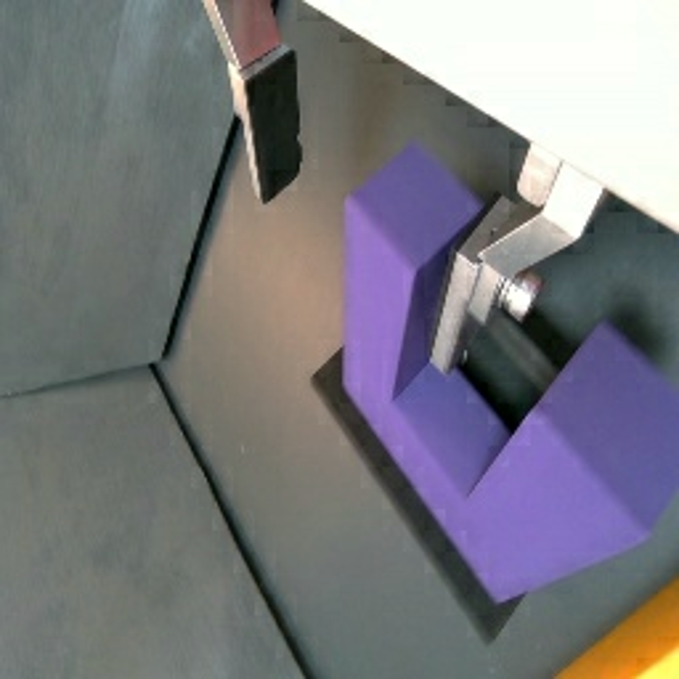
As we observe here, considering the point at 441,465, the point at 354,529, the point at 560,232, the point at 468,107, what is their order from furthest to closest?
the point at 354,529
the point at 468,107
the point at 441,465
the point at 560,232

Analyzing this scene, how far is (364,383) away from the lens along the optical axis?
7.23 inches

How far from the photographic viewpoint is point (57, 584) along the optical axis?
0.31m

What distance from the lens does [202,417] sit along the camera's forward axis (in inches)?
13.36

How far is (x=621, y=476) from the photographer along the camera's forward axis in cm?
9.2

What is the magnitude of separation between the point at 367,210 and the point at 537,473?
0.07 metres

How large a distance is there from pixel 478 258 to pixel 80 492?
1.153 ft

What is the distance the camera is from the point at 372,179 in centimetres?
13.0

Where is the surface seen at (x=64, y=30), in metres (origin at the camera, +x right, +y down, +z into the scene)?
(-0.169, -0.147, 0.260)

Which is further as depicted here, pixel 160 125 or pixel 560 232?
pixel 160 125

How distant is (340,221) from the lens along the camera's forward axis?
0.795 ft

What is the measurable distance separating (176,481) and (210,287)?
4.78 inches

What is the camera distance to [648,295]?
0.518ft

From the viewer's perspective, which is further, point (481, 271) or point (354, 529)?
point (354, 529)

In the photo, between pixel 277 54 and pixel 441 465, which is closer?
pixel 277 54

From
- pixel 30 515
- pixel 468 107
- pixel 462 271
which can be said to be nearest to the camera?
pixel 462 271

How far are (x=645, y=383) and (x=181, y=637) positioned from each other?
0.30 metres

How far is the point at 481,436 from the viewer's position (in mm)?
164

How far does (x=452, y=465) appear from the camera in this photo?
159 mm

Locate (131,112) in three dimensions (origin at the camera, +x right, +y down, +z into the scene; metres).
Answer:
(-0.136, -0.115, 0.279)

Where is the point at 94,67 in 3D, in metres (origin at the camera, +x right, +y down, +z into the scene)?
(-0.156, -0.133, 0.268)

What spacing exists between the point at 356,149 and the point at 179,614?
0.883 feet
